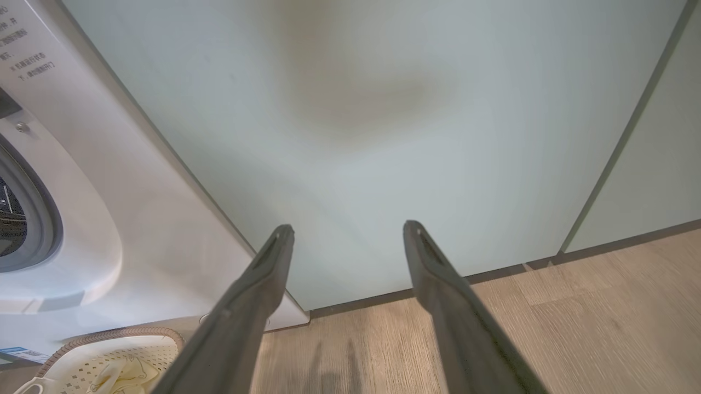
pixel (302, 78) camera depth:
19 cm.
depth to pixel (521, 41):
19 cm.
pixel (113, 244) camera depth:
30 cm.
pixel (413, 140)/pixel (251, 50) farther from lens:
Pixel (413, 140).
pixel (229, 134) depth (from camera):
21 cm.
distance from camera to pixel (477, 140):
24 cm.
